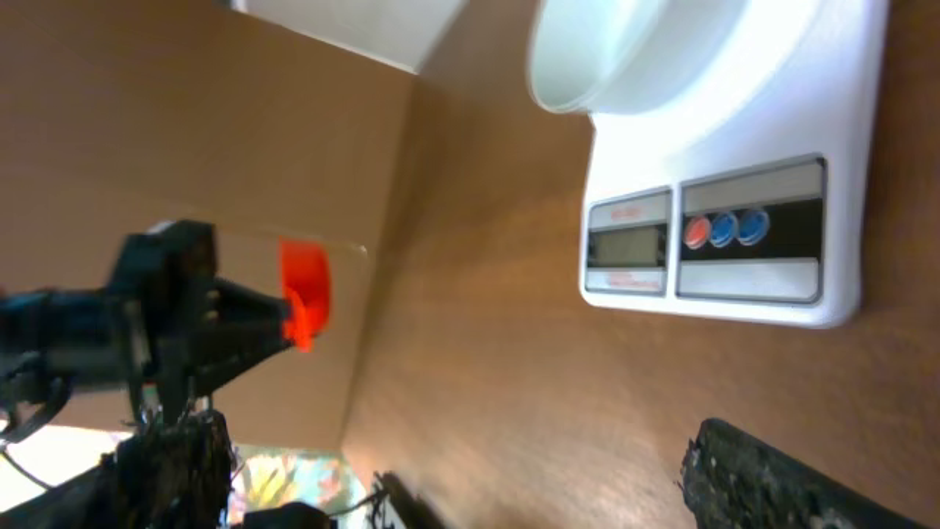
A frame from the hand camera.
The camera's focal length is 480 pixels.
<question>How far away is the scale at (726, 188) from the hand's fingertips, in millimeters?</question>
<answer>About 178 mm straight-line.</answer>
